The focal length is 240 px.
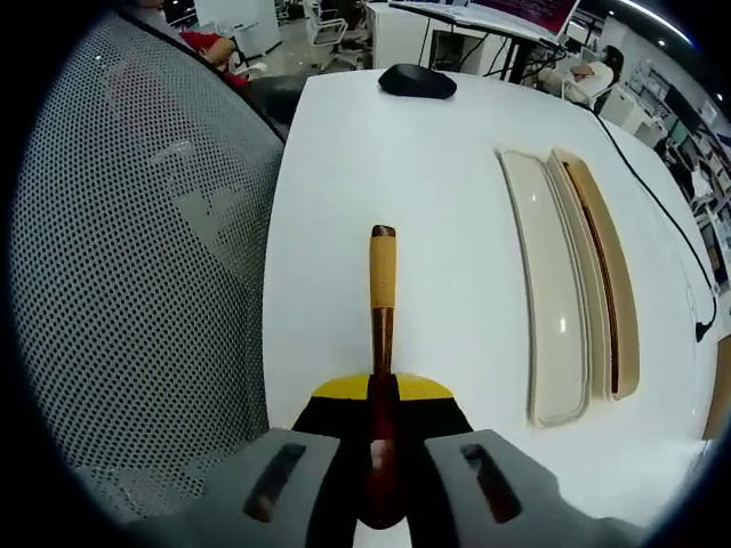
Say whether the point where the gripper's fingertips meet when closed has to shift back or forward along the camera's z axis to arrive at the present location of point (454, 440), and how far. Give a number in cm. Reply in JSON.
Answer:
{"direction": "back", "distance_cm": 7.0}

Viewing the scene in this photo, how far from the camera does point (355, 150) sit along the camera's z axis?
7.79 inches

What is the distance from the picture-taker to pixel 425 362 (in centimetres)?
12.6

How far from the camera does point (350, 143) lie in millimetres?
203

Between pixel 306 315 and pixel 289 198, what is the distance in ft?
0.312

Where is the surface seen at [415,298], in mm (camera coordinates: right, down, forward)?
(22, 19, 141)

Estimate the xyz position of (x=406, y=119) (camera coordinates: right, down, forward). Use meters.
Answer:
(0.030, -0.156, 0.220)

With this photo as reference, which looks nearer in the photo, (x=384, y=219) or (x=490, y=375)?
(x=490, y=375)

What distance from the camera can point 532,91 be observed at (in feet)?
0.975

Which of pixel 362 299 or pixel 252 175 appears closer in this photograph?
pixel 362 299

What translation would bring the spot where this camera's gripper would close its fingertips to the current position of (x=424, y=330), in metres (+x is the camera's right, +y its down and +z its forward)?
(0.015, -0.019, 0.006)

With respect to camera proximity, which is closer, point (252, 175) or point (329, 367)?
point (329, 367)

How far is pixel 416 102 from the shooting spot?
23.9 centimetres

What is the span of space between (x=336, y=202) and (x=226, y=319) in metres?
0.114

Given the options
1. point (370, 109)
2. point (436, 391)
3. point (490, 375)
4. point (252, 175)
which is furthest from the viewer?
point (370, 109)

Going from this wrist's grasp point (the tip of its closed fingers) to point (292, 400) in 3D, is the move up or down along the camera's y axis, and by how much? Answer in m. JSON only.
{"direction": "down", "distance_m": 0.020}

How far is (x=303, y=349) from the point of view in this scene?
0.129m

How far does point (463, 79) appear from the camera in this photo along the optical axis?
285 millimetres

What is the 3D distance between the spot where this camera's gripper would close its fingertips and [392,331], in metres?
0.020

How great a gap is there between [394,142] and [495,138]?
11.2cm

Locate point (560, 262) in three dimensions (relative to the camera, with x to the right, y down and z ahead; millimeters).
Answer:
(142, -4, 150)

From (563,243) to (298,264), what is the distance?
206mm

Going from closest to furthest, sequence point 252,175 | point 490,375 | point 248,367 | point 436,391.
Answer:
point 436,391, point 490,375, point 248,367, point 252,175

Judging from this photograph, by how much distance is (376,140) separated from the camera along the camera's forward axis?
0.203 metres

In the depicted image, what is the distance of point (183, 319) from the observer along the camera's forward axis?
103 mm

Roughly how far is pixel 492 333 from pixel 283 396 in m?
0.129

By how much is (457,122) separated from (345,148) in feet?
0.422
